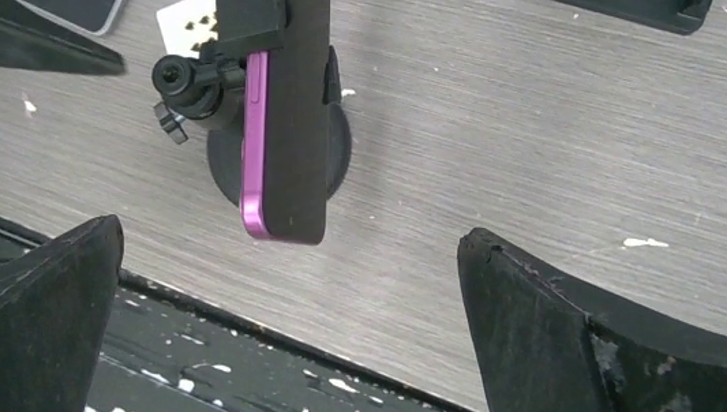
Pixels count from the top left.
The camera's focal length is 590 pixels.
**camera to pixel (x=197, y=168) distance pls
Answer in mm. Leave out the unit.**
463

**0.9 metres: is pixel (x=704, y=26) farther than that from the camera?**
No

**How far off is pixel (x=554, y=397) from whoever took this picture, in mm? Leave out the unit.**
101

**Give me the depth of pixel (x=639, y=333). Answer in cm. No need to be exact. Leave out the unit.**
9

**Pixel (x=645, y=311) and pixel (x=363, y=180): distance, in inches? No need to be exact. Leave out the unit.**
14

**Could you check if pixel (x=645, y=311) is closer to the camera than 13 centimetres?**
Yes

